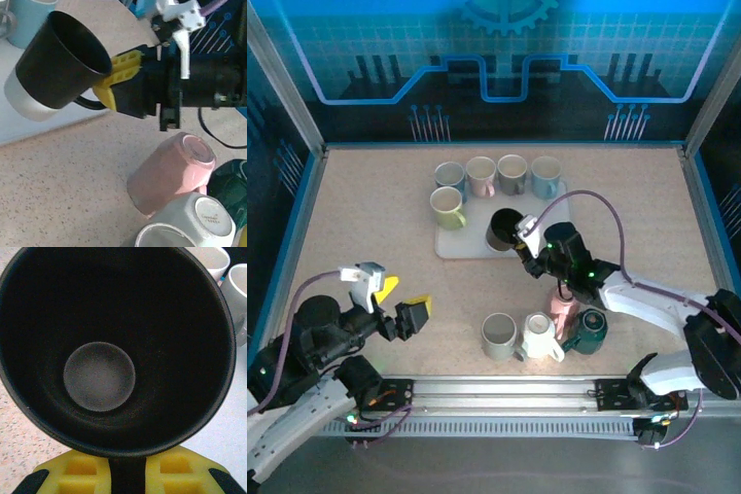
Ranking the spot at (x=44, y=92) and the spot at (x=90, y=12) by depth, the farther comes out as the spot at (x=90, y=12).
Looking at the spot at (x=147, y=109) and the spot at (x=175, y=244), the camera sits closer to the spot at (x=175, y=244).
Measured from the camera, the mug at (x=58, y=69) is 12 in away.
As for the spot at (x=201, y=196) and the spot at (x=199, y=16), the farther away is the spot at (x=201, y=196).
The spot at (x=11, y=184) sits 15 in from the camera.
